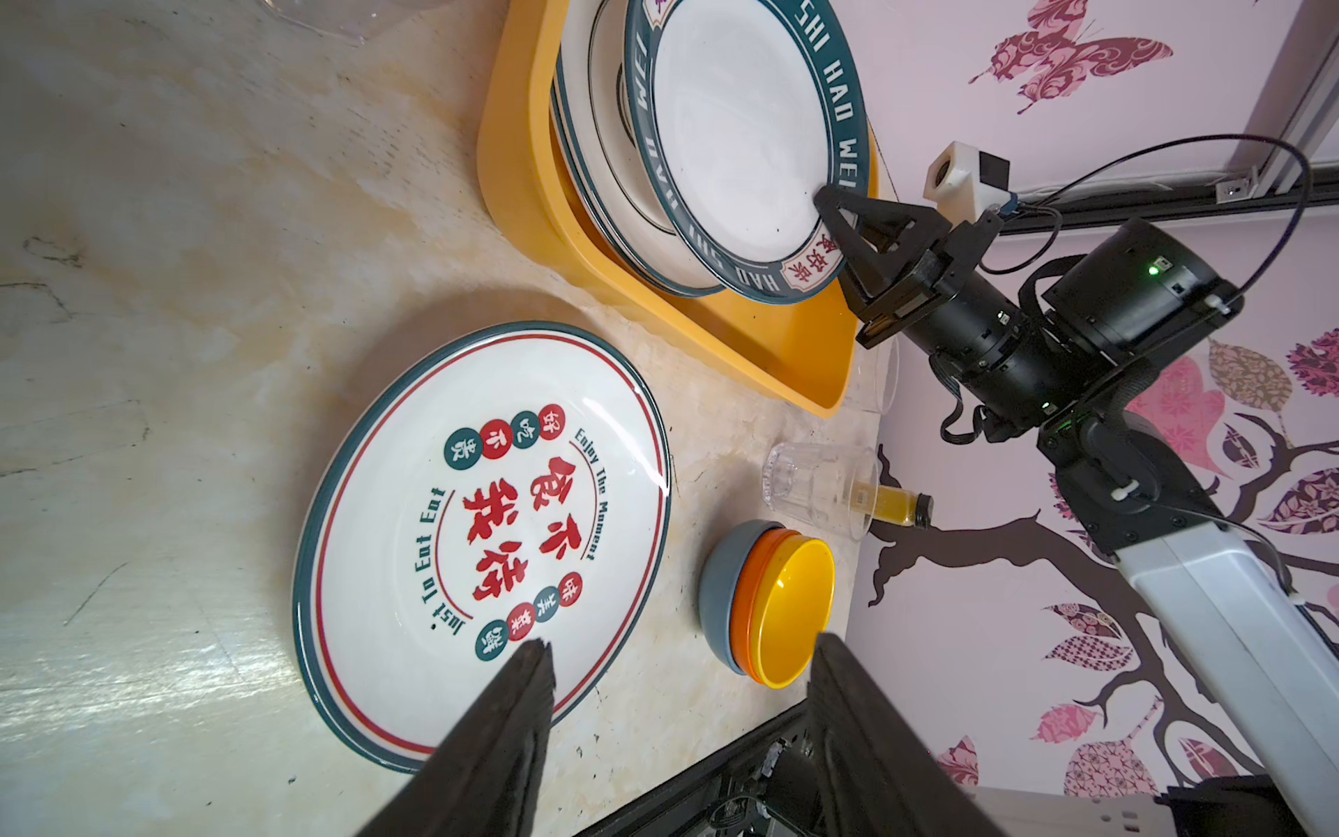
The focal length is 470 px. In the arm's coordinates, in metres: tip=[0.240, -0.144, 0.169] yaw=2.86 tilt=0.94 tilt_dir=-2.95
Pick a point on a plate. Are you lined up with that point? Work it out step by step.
Plate: at (490, 513)
Spot straight below the gripper: (378, 513)
Offset right in the image ≈ 0.053 m
Offset up in the image ≈ -0.015 m
Image right, in the arm's axes = (cos(yaw), sin(yaw)) = (cos(2.86), sin(2.86)) = (-0.961, 0.278)
Image up, in the arm's axes = (-sin(yaw), cos(yaw)) = (-0.278, -0.961)
Move = offset right × image right + offset up × image up = 0.053 × (-0.961, 0.278) + (-0.015) × (-0.278, -0.961) = (-0.047, 0.029) m
New position = tip + move = (0.240, -0.144) + (-0.047, 0.029) = (0.193, -0.115) m
Distance to move = √((-0.047)² + 0.029²) = 0.055 m
Lined up (within 0.02 m)? 0.055 ≥ 0.02, so no
